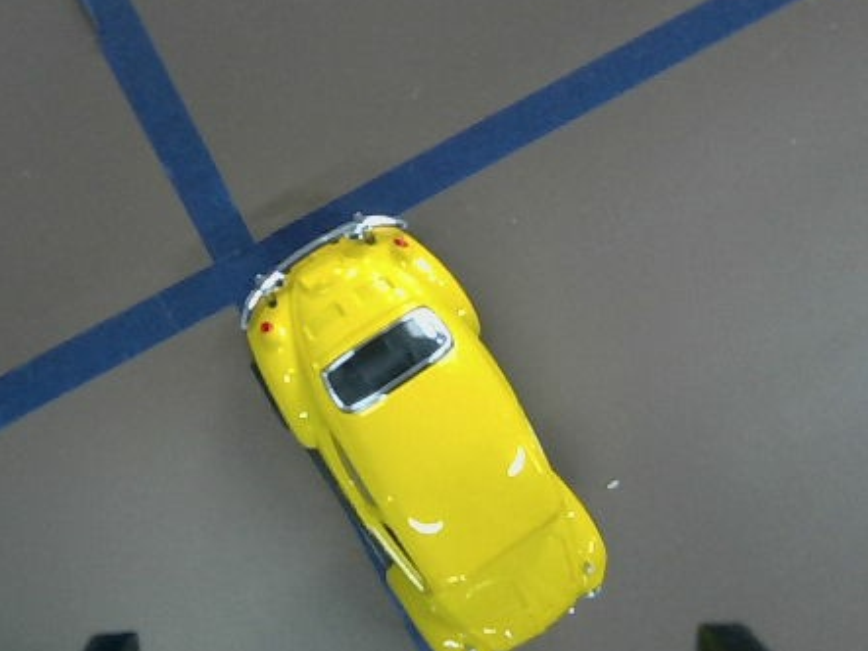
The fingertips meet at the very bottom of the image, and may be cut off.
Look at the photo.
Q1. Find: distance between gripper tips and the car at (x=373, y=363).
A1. 2.1 inches

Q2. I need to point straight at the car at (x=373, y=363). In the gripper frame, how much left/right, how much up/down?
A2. 0.2 inches to the left / 1.8 inches up

